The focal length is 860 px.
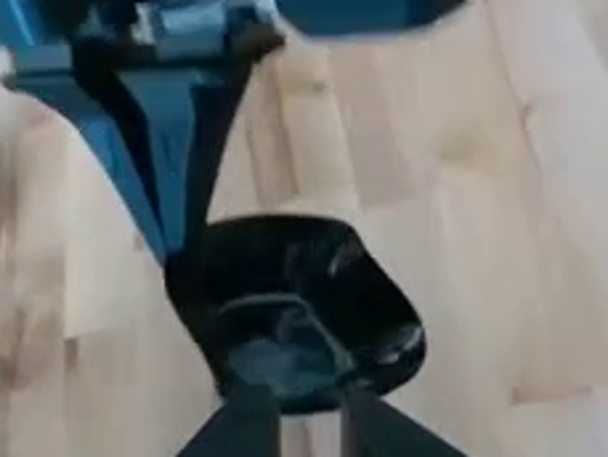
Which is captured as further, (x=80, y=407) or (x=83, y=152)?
(x=83, y=152)

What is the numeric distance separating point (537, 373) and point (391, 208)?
0.11 metres

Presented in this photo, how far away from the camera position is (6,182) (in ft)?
1.79

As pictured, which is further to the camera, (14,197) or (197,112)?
(14,197)

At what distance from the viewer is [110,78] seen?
25.4cm

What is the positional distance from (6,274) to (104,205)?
7.3 centimetres

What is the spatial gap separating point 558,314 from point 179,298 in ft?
0.61

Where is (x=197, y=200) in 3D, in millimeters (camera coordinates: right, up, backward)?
(-34, 9, -271)

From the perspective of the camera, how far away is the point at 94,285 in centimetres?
47.6

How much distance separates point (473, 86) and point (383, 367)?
23.2cm

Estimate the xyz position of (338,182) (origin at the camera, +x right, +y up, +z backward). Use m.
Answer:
(0.017, 0.024, -0.459)

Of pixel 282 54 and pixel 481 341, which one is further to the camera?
pixel 282 54

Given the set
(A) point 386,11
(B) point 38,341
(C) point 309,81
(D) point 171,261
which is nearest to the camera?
(A) point 386,11

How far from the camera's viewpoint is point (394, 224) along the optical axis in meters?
0.43

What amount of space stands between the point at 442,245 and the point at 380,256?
3.0 cm

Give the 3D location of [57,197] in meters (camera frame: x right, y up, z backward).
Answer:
(-0.153, 0.019, -0.523)

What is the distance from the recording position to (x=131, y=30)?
249 millimetres

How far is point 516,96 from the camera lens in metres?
0.45

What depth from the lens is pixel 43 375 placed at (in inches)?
17.83

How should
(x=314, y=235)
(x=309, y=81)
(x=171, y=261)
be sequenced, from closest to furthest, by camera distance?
(x=171, y=261), (x=314, y=235), (x=309, y=81)

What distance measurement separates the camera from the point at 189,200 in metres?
0.27

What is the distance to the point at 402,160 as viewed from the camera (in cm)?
45.4

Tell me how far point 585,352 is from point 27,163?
0.36 metres
